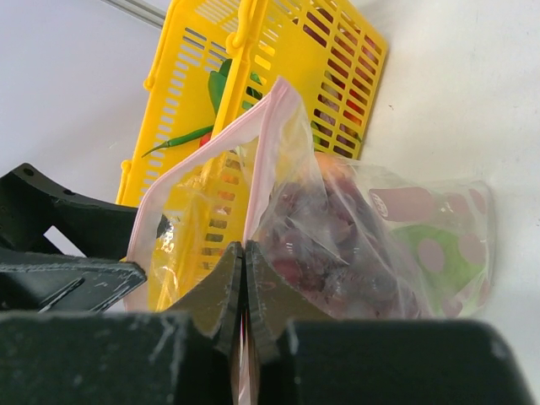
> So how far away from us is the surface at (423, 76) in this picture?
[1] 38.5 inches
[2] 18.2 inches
2
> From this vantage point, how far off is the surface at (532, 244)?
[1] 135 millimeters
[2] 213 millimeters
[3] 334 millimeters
3
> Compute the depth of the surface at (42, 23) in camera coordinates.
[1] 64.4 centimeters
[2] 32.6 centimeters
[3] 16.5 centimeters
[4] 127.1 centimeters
1
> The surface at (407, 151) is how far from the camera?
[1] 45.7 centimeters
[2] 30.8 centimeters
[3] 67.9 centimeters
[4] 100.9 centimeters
1
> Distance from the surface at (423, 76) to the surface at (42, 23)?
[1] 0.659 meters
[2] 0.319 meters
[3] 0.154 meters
1
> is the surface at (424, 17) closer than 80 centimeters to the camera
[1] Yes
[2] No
1
